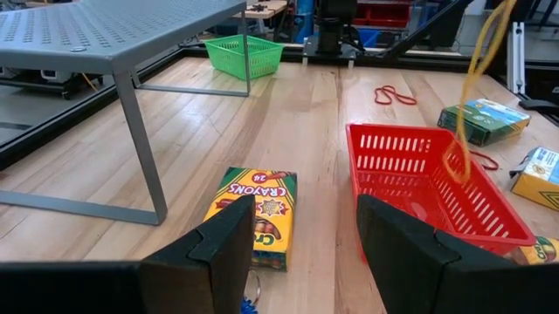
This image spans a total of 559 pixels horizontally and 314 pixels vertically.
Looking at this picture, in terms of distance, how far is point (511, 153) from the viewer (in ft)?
1.21

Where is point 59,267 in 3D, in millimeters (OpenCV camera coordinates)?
(-28, 14, 36)

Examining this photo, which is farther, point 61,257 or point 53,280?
point 61,257

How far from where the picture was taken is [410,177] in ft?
1.05

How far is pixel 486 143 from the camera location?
37.9 cm

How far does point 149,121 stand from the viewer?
1.435ft

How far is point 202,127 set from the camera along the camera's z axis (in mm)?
422

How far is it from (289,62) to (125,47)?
53.8 cm

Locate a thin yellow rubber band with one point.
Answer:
[466, 98]

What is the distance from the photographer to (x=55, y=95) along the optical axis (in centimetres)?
262.2

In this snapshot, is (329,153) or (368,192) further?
(329,153)

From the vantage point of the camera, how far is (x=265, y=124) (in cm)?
43.0

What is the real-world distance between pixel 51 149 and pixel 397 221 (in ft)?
1.47

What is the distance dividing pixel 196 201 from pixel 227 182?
4.5 cm

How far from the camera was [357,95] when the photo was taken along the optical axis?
524mm

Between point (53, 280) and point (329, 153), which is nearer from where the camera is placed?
point (53, 280)

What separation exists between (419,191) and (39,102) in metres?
3.23

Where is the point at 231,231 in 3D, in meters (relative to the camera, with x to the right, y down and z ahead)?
(-0.013, 0.019, 0.075)
